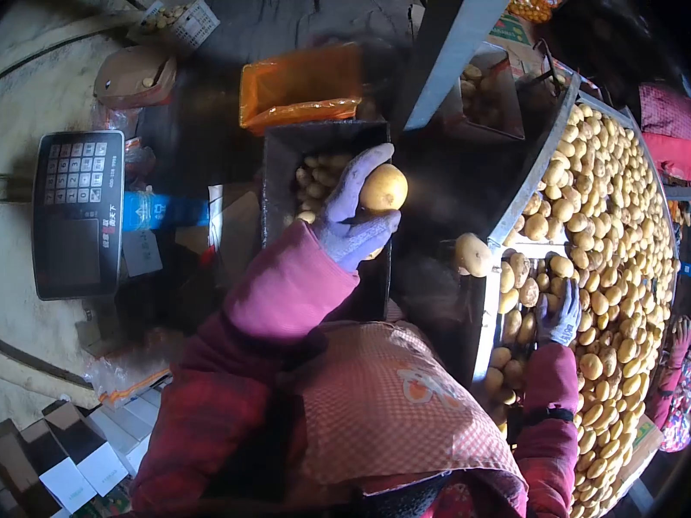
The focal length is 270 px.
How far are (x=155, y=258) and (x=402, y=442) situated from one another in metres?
1.653

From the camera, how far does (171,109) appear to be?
1.296 metres

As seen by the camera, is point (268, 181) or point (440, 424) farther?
point (268, 181)

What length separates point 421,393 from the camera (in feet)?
0.680

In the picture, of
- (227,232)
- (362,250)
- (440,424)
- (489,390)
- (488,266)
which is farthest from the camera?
(227,232)

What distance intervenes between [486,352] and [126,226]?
25.26 inches

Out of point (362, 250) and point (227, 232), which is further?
point (227, 232)

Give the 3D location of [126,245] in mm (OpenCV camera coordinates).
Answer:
(-1205, -81, 1100)

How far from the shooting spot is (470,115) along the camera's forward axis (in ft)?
2.150

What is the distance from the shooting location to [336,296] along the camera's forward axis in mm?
246

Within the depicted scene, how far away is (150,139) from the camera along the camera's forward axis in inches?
52.80

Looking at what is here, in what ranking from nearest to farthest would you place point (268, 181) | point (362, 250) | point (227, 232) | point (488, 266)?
1. point (362, 250)
2. point (488, 266)
3. point (268, 181)
4. point (227, 232)

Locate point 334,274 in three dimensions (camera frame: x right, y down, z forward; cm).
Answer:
(-0.9, 1.4, 23.2)

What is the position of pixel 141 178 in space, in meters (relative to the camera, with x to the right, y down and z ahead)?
(-1.361, -0.559, 1.337)

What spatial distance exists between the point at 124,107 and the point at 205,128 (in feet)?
2.742

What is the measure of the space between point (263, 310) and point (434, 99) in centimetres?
42.2

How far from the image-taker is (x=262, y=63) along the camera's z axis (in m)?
0.537

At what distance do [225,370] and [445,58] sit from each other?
45.1 cm

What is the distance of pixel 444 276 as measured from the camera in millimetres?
514

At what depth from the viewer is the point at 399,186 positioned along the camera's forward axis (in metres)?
0.239

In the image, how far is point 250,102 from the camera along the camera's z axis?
1.887 feet

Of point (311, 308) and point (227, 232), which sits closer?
point (311, 308)

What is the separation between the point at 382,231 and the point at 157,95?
6.259 ft
